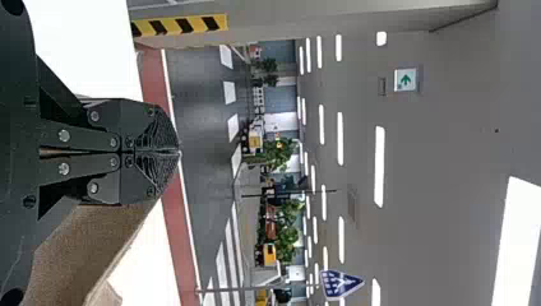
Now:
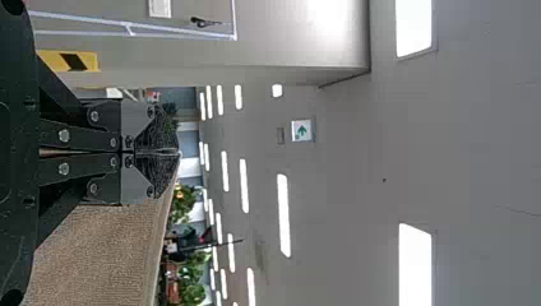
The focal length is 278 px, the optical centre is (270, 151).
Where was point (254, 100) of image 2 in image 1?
[355, 50]
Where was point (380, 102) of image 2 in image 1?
[504, 43]
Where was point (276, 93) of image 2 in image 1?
[380, 41]
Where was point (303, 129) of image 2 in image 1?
[406, 78]
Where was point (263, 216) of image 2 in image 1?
[358, 168]
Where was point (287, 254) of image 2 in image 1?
[380, 204]
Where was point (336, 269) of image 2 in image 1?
[430, 221]
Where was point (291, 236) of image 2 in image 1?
[385, 188]
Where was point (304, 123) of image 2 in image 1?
[408, 71]
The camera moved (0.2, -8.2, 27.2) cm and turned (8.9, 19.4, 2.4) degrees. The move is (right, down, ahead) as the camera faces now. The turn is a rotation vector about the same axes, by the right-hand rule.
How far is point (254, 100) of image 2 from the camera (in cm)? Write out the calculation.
Match in image 1: (355, 50)
Lens distortion: small
With the camera's turn undone = (355, 50) rotated by (-8.9, -19.4, -2.4) degrees = (254, 99)
Shift in y = 99 - 100 = -1 px, too small to triangulate
Depth by eye ≈ 523.3 cm
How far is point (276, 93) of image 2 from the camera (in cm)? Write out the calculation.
Match in image 1: (380, 41)
Lens distortion: small
With the camera's turn undone = (380, 41) rotated by (-8.9, -19.4, -2.4) degrees = (275, 92)
Shift in x = 275 - 276 = -1 px, too small to triangulate
Depth by eye ≈ 409.7 cm
